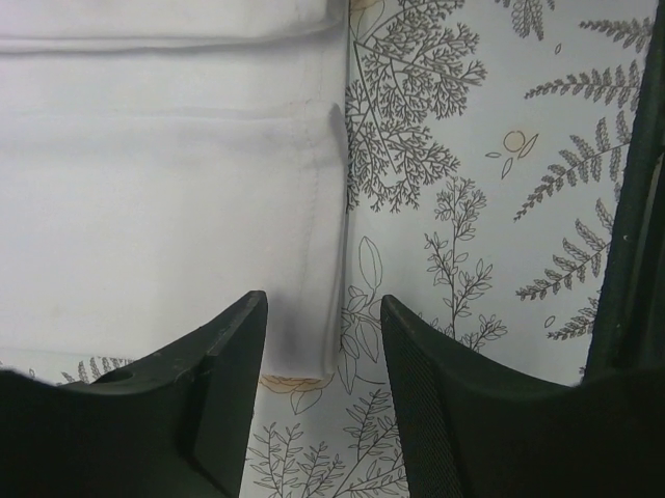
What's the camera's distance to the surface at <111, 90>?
161 millimeters
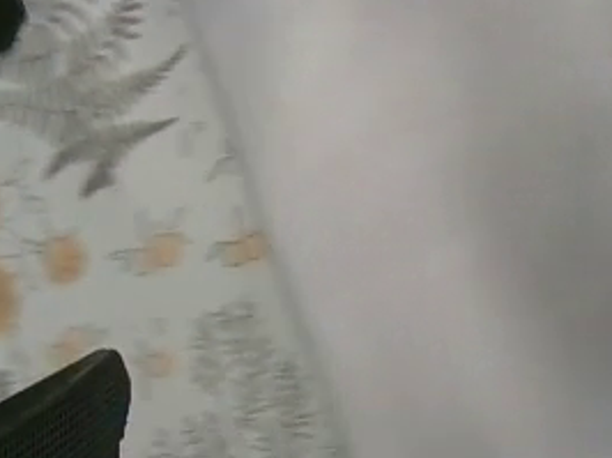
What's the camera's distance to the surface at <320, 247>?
323 millimeters
